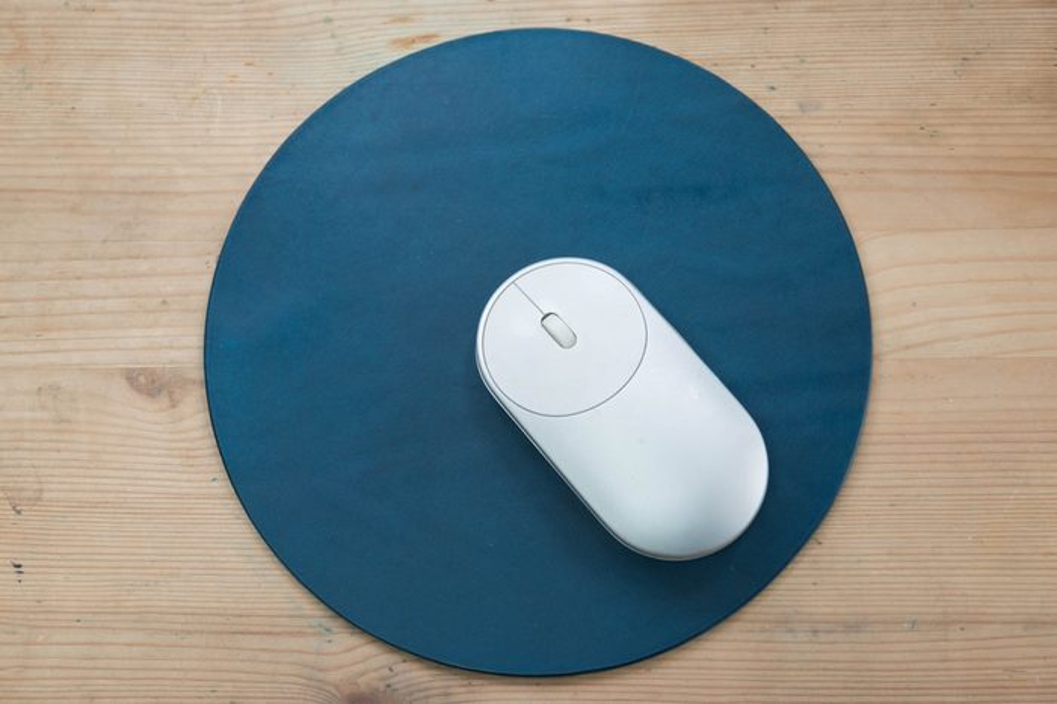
The direct distance between the round mouse pad seen at (419, 289) and the white computer mouse seen at (622, 410) works out to 9 cm.
The direct distance between the spot at pixel (420, 130) and the spot at pixel (331, 168) works out to 3 cm.
The direct distance between the spot at pixel (64, 126) and the spot at pixel (189, 281) works out to 8 cm.
